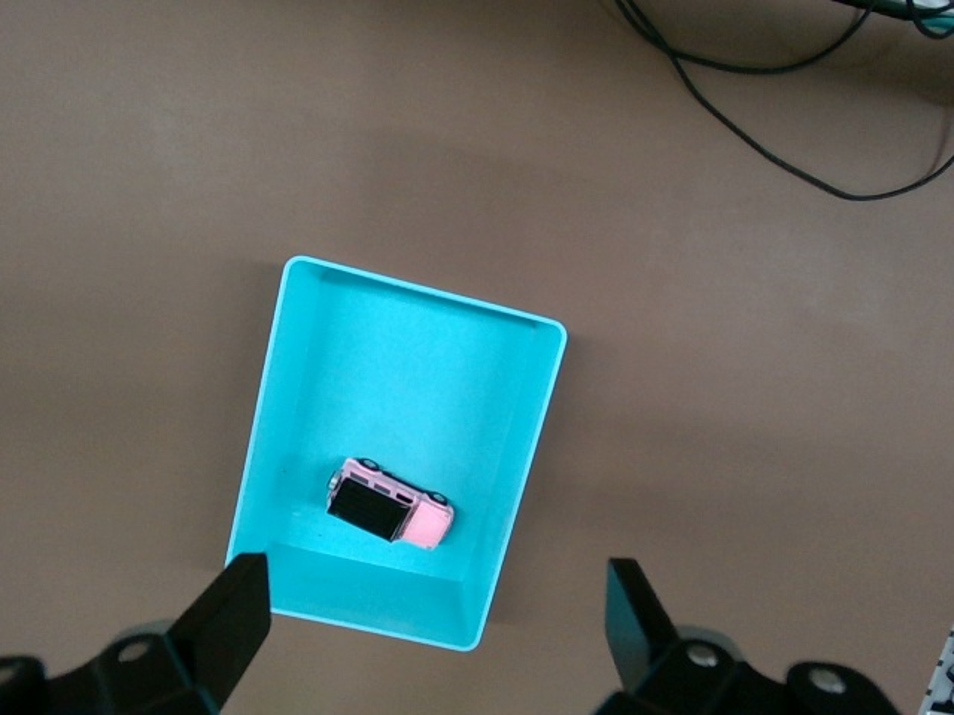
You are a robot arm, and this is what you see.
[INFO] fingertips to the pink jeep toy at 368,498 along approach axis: 37.7 centimetres
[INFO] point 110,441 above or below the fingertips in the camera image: above
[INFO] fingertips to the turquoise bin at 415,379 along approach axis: 42.6 centimetres
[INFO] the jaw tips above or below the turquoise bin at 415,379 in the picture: below
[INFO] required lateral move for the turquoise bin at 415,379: left
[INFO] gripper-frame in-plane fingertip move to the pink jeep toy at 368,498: left 9.2 centimetres, then down 11.7 centimetres
